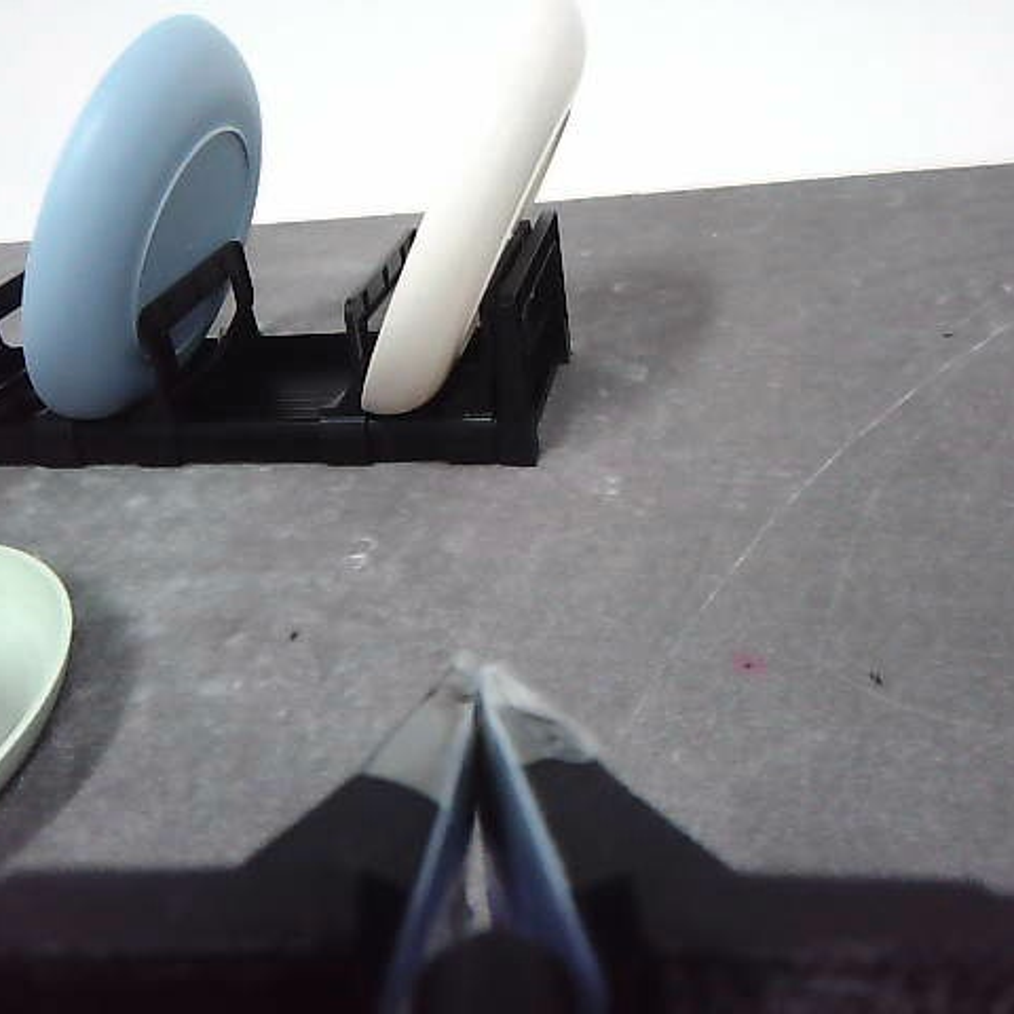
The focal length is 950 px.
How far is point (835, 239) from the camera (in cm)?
59.6
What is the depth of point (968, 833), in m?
0.241
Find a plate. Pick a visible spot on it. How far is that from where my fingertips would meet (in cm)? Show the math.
Where the fingertips would meet: pixel (478, 687), depth ≈ 13.4 cm
Plate: pixel (155, 178), depth ≈ 38.9 cm
Ahead = object depth − fingertip depth = 38.9 − 13.4 = 25.5 cm
Right of the fingertips ≈ -13.2 cm
Down from the fingertips ≈ -15.8 cm
Distance = √(ahead² + right² + down²) = √(25.5² + (-13.2)² + (-15.8)²) = 32.8 cm
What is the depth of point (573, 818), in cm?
8.8
